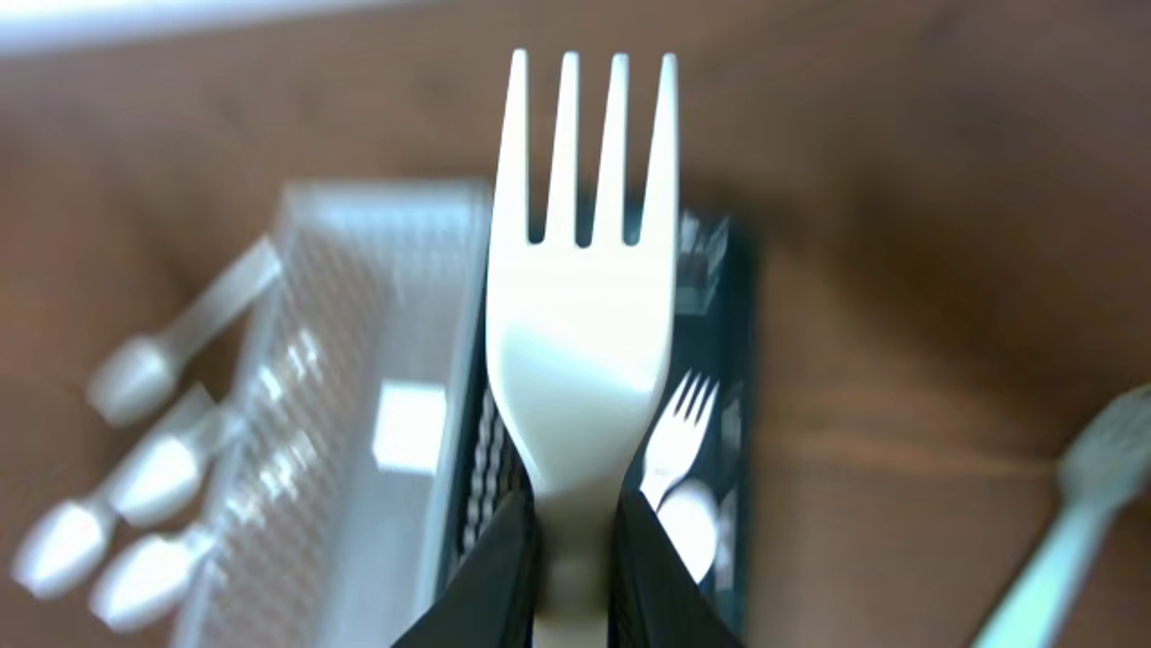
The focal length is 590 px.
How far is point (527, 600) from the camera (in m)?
0.08
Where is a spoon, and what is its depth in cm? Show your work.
Pixel: (137, 375)
Edges: (101, 414), (270, 245)
Size in pixels = √((270 - 101)² + (414 - 245)²) = 239 px
Actual size ≈ 18.2 cm
Distance = focal length × actual size / size in pixels = 590 × 18.2 / 239 = 44.9 cm
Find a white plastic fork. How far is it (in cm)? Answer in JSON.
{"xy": [680, 429], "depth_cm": 31.5}
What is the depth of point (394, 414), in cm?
37.2
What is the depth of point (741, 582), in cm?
29.4
